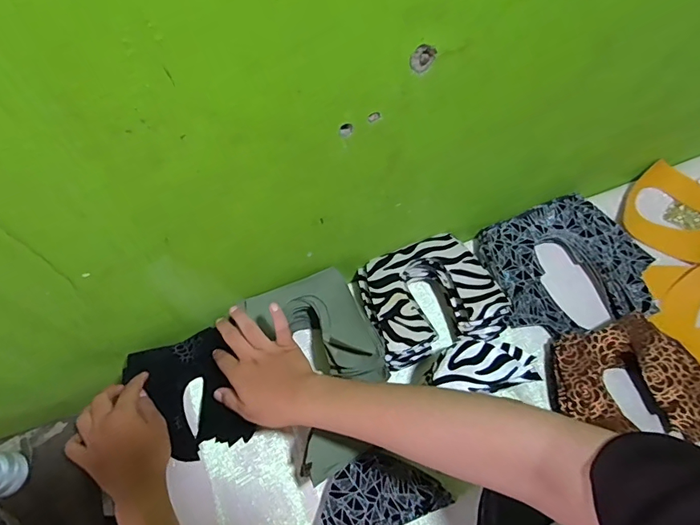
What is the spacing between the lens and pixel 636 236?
652mm

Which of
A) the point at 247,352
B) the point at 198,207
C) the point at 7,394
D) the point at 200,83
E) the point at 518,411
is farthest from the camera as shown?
the point at 7,394

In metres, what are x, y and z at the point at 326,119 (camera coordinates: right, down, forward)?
(-0.019, -0.110, 0.353)

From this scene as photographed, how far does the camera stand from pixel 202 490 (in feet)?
1.642

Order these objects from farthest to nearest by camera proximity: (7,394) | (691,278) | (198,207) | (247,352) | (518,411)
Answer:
(691,278) → (7,394) → (247,352) → (198,207) → (518,411)

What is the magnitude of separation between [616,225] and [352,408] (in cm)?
46.5

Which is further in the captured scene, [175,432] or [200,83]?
[175,432]

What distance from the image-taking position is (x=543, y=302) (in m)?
0.606

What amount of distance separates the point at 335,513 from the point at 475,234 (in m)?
0.395

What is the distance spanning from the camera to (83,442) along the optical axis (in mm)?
460

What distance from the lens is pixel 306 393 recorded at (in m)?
0.433

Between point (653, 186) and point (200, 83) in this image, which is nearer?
point (200, 83)

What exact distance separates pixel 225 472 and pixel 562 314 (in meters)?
0.450

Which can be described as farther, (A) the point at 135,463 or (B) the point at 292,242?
(B) the point at 292,242

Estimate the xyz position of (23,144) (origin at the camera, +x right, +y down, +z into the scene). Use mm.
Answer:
(-205, -75, 278)

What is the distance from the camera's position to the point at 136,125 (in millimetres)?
296

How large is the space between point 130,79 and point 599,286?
1.924 feet

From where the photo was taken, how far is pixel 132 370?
55.3cm

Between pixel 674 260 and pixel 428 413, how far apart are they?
1.548ft

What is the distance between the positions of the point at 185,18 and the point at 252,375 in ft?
1.086

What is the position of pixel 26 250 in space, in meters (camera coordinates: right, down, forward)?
(-0.257, -0.009, 0.351)

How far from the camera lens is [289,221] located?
460 millimetres

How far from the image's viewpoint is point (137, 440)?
0.431 meters
